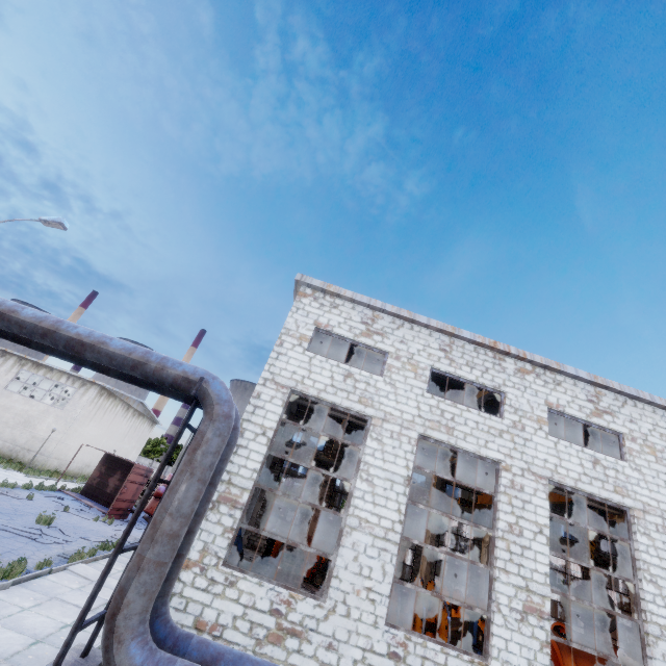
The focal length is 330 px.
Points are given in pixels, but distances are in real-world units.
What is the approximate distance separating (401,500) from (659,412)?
1096 cm

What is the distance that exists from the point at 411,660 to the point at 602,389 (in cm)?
1129

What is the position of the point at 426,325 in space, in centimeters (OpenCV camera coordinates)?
(360, -30, 1286)

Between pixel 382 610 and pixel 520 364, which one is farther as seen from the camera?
pixel 520 364

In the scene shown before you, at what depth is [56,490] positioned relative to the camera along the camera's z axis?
22016 mm

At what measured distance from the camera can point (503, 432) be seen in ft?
37.7

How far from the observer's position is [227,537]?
900 cm

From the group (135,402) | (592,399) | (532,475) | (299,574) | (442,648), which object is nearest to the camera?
(442,648)

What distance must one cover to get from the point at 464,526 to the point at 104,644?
1972 inches

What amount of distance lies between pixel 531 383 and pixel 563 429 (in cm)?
555

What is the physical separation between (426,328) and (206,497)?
9.57 metres

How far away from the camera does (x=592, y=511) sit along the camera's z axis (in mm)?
16531

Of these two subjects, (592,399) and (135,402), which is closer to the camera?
(592,399)

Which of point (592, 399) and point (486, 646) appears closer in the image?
point (486, 646)

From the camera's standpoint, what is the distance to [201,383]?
630cm

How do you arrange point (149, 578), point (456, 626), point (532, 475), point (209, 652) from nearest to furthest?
point (149, 578) < point (209, 652) < point (532, 475) < point (456, 626)

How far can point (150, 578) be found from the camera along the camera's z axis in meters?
4.96

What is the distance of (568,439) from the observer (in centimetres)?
1861

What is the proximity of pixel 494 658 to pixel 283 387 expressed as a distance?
915 centimetres

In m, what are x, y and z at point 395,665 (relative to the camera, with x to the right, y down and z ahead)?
(1.57, 8.27, 8.28)

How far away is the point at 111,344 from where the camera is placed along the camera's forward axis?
6.46 meters

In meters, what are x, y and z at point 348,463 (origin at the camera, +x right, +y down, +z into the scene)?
(1.26, 10.87, 27.72)

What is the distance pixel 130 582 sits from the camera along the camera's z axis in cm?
489
